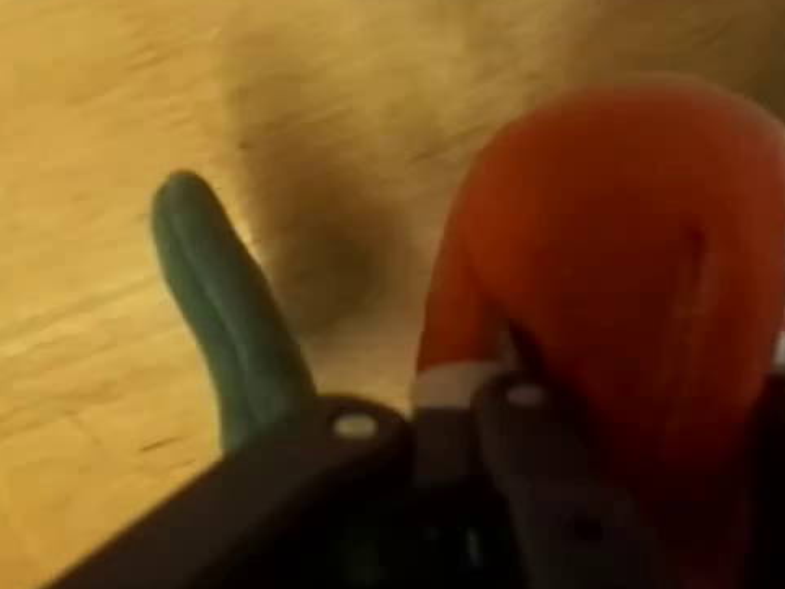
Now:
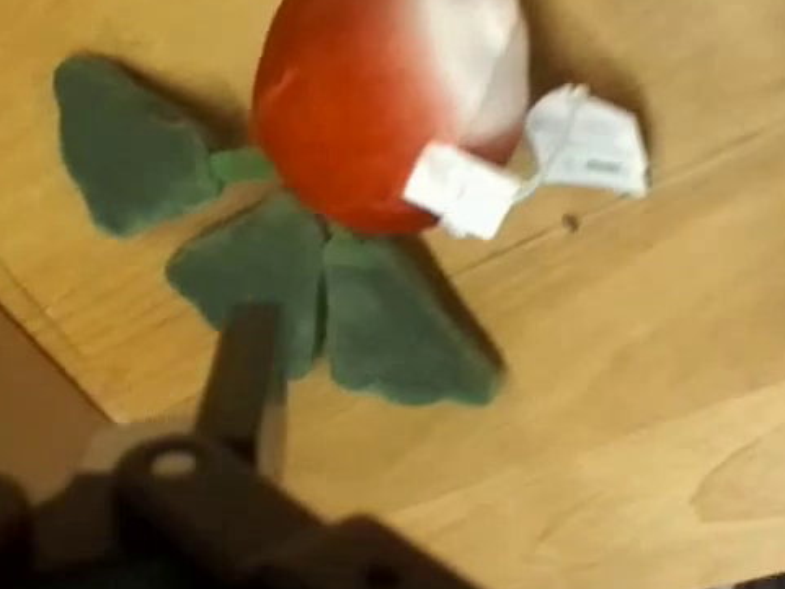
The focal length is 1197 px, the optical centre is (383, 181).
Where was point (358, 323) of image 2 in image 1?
out of view
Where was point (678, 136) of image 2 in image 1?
out of view
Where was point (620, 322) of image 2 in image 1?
out of view
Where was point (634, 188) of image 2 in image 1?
out of view
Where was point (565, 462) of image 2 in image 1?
out of view
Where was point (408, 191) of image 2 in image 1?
out of view
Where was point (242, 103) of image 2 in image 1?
out of view
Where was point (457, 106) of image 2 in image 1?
out of view
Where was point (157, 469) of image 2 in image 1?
on the gripper
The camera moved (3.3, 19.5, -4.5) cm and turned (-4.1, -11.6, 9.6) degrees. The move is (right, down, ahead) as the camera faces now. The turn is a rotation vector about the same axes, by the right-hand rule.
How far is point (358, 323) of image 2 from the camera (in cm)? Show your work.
Match in image 1: out of view, so can't triangulate
Depth by eye ≈ 40.8 cm
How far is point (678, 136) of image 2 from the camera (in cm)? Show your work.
Match in image 1: out of view, so can't triangulate
Depth by eye ≈ 35.3 cm
